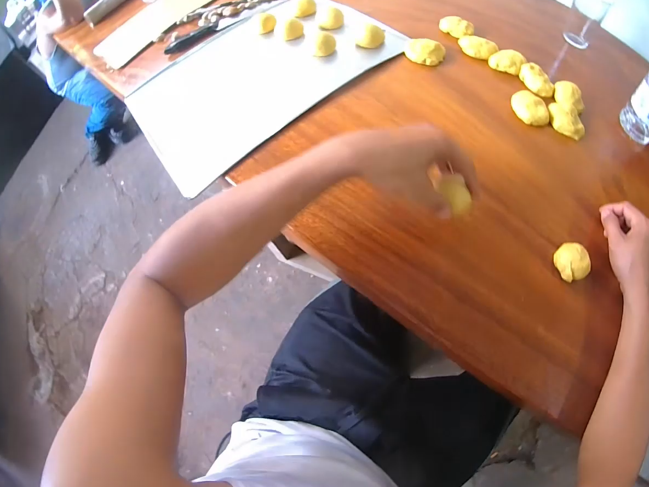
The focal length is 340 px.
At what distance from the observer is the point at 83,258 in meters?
1.371

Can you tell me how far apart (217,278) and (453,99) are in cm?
41.2

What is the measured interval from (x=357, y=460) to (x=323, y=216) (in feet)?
1.050

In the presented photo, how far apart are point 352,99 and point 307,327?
0.377m

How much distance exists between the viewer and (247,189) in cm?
28.4

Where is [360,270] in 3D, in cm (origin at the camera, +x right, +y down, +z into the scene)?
(4.0, 3.1, 37.4)

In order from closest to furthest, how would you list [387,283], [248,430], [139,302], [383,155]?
[139,302], [383,155], [387,283], [248,430]

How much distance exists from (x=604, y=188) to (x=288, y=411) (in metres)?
0.583

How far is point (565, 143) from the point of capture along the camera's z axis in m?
0.403

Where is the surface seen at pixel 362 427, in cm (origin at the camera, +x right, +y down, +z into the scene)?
(5.1, 27.0, 44.2)

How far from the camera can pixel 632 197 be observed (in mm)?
355

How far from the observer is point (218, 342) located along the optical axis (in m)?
1.133

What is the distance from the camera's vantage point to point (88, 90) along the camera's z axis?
3.863 feet

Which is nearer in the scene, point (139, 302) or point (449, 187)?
point (139, 302)

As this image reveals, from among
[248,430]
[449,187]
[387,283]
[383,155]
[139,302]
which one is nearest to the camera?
[139,302]

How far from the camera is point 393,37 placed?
505mm

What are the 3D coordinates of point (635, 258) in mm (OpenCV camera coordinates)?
(362, 17, 268)

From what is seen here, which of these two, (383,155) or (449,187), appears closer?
(383,155)

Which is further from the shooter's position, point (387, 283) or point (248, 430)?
point (248, 430)

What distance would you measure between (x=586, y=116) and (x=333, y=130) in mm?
451

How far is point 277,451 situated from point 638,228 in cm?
54.1

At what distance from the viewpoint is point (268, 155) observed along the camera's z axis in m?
0.443

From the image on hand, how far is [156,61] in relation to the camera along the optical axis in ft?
1.912
